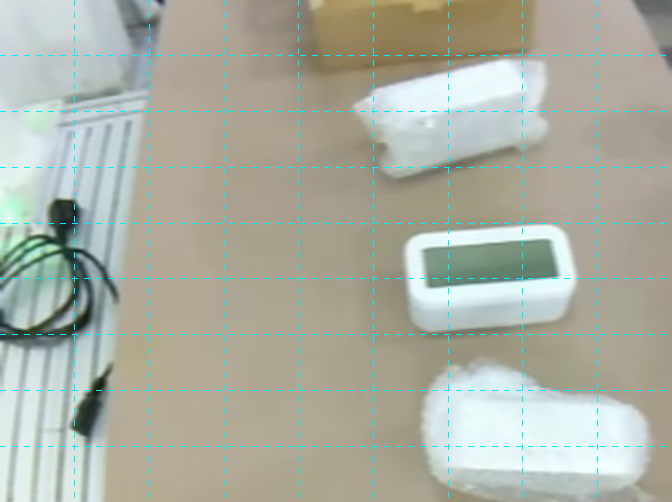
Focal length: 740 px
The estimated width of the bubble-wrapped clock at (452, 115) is 8.5 centimetres.
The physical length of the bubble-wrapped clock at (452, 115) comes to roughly 16.2 centimetres.
